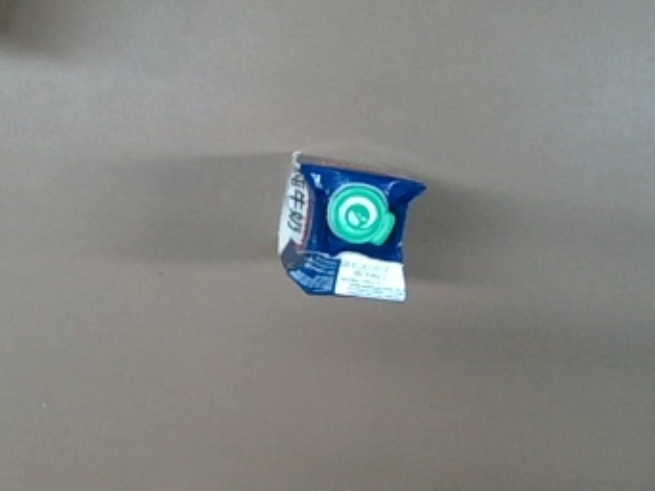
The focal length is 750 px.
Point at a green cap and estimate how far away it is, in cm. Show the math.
Location: (359, 210)
Opposite edges: (328, 213), (391, 213)
Size in the image = 391 - 328 = 63 px
True size: about 3.8 cm
Depth = focal length * true size / size in the image = 750 * 3.8 / 63 = 45.2 cm
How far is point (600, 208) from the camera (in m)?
0.601
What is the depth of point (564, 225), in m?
0.604
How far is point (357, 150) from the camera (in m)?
0.598
